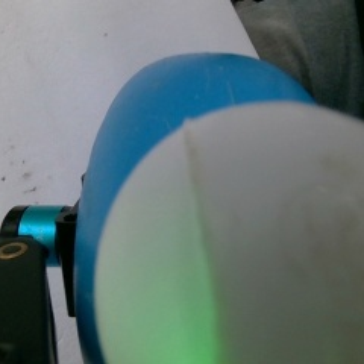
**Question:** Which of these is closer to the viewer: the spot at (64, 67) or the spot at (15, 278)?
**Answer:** The spot at (15, 278).

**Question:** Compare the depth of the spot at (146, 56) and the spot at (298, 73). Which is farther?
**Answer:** The spot at (298, 73).

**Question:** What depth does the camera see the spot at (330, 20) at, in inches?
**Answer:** 12.9 in.

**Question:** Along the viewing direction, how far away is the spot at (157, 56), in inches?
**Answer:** 9.4 in.

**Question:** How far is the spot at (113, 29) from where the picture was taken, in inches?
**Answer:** 9.4 in.

